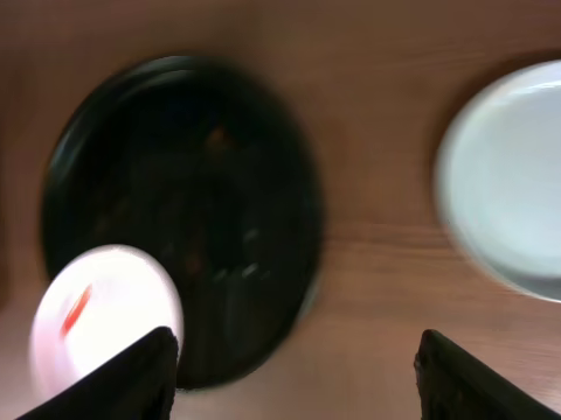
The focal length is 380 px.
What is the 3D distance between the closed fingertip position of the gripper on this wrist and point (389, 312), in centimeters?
27.1

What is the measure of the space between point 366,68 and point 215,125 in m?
0.164

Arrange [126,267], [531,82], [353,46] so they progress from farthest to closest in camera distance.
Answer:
1. [126,267]
2. [353,46]
3. [531,82]

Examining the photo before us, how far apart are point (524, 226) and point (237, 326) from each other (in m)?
0.278

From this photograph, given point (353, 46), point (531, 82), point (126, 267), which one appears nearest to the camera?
point (531, 82)

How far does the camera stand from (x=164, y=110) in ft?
1.408

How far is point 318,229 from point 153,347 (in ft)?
0.947

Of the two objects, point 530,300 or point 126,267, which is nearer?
point 530,300

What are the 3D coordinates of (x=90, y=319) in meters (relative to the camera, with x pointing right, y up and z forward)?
(-0.226, -0.130, 0.459)

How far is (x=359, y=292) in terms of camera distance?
1.154 ft

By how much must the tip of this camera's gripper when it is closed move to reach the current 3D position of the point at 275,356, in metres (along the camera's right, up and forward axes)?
(-0.008, -0.112, 0.285)

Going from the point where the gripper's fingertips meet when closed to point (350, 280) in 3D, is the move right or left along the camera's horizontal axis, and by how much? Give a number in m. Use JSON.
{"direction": "right", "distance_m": 0.063}

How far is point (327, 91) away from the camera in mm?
367

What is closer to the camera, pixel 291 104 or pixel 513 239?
pixel 513 239

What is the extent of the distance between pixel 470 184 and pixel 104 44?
445 millimetres

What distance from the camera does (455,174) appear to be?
31.9 cm

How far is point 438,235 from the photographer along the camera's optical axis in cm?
32.8

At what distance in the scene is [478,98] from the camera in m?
0.314

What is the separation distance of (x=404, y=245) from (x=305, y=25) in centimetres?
23.7

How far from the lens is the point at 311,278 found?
359 mm

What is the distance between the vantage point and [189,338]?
1.352ft

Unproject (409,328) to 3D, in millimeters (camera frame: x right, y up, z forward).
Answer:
(116, -106, 335)

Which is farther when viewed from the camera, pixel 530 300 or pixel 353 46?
pixel 353 46

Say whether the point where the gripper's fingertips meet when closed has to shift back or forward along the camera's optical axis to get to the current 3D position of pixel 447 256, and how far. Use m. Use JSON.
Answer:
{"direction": "forward", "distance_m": 0.230}

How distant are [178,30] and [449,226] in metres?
0.357

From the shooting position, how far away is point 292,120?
380 millimetres

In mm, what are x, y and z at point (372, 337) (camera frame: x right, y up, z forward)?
(85, -118, 346)
